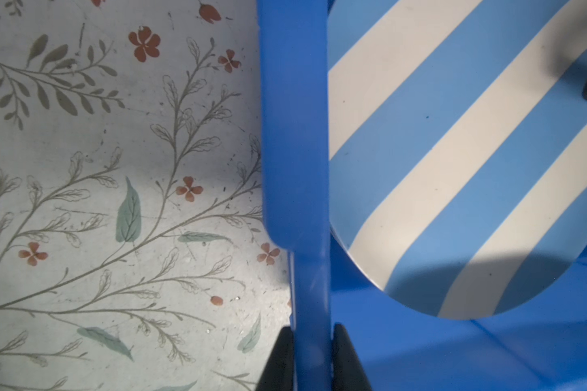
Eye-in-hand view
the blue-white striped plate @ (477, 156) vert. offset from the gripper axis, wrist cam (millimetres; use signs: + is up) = 33
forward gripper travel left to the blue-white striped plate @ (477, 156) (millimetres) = 78
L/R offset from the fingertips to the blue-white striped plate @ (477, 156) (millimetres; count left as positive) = -93
